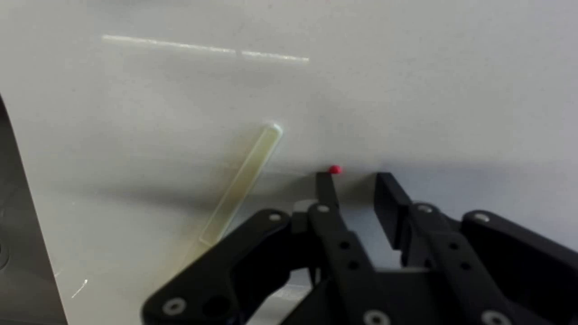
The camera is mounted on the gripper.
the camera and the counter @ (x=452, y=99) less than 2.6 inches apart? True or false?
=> false
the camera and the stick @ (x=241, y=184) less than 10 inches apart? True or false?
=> true
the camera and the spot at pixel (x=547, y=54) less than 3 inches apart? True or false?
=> false
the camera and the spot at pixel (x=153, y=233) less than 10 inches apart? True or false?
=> true
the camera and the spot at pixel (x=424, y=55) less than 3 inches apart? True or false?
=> false
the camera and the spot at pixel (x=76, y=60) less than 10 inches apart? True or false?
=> true
